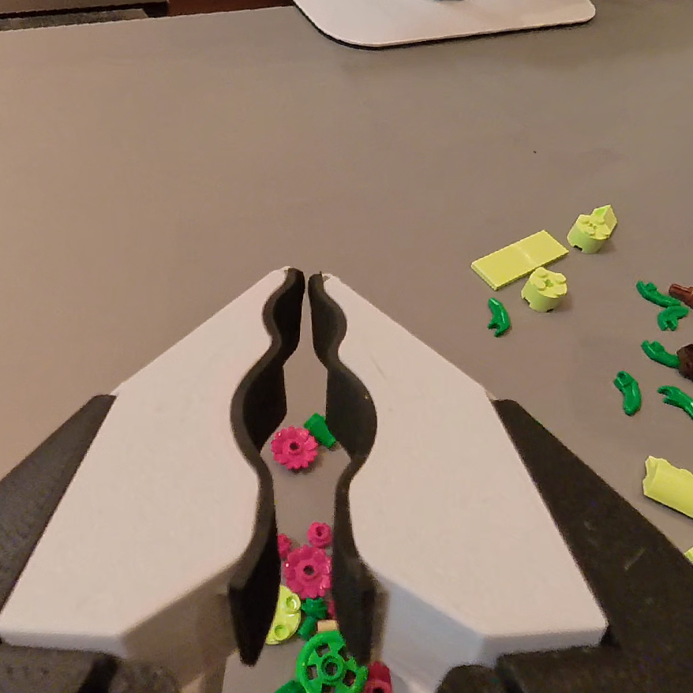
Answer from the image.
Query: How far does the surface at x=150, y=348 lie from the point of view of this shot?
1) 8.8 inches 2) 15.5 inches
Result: 1
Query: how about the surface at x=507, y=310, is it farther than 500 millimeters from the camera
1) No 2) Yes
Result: 1
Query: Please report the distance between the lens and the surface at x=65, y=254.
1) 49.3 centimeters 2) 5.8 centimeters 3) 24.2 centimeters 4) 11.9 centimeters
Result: 3
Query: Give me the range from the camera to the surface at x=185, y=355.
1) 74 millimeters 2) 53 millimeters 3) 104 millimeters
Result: 3
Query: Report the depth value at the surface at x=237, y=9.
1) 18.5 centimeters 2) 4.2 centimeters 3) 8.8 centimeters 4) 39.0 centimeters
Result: 4
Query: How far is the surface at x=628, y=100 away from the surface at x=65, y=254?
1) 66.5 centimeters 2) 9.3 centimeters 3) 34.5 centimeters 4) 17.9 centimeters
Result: 3
